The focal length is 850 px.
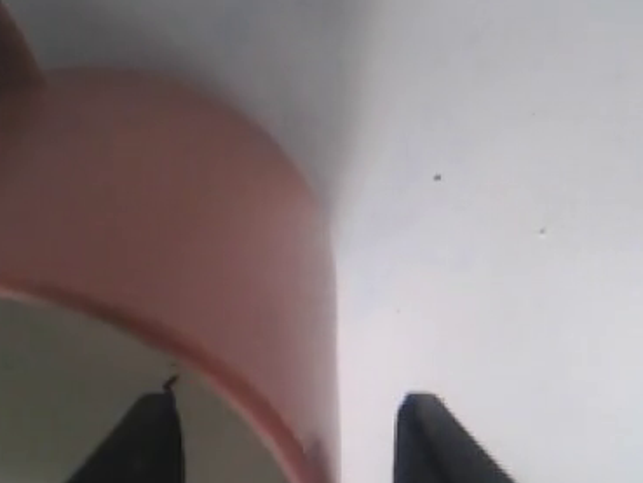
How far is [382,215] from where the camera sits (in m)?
0.177

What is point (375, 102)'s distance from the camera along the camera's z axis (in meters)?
0.169

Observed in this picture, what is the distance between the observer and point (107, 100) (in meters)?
0.145

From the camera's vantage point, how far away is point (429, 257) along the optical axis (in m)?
0.181

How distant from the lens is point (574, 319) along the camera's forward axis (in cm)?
18.6

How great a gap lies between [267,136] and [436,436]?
0.252 feet

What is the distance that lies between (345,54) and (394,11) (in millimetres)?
12

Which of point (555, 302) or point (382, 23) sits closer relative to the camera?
point (382, 23)

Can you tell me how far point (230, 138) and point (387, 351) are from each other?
63 millimetres

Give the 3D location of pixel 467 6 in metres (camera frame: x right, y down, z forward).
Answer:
(0.027, -0.044, 0.162)

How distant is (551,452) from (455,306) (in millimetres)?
43

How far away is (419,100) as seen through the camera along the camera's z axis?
0.169 m

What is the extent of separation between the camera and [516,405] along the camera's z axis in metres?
0.193

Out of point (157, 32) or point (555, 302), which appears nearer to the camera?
point (157, 32)

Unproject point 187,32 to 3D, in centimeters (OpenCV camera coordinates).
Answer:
(-2.6, -4.0, 16.4)

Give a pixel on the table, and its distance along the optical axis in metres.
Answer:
(595, 112), 0.169 metres

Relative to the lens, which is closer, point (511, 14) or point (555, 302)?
point (511, 14)

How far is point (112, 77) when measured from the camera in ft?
0.526
